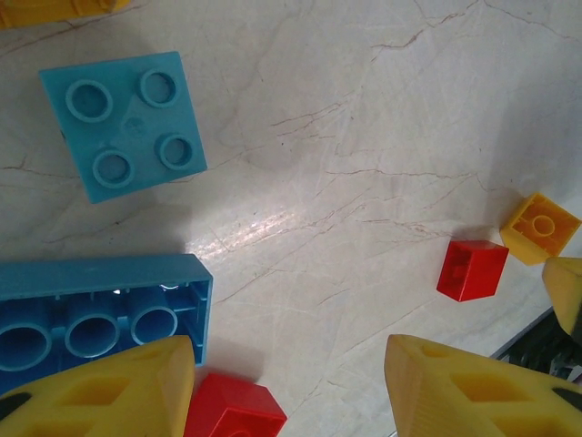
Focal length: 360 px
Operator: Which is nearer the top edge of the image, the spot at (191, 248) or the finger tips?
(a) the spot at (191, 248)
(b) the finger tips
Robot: (a)
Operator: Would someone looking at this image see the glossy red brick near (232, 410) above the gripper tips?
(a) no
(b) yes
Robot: (a)
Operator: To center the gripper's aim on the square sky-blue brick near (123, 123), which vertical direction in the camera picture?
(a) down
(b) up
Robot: (b)
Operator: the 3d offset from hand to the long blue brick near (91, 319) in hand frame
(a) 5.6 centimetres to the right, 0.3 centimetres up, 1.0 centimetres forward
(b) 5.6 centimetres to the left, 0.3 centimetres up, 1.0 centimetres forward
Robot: (b)
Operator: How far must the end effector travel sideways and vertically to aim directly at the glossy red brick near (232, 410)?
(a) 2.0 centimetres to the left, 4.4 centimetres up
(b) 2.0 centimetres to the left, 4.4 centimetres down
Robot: (b)
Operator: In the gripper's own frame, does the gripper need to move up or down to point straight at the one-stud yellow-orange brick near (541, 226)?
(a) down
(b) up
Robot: (a)
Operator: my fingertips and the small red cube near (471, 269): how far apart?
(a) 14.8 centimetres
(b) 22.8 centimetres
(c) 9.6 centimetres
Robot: (a)
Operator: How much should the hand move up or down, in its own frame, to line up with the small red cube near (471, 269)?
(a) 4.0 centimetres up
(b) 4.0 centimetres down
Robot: (b)
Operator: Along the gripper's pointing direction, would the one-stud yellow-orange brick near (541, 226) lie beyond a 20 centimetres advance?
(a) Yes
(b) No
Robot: (b)
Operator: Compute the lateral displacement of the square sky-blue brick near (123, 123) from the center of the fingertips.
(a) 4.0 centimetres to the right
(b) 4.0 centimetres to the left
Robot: (b)
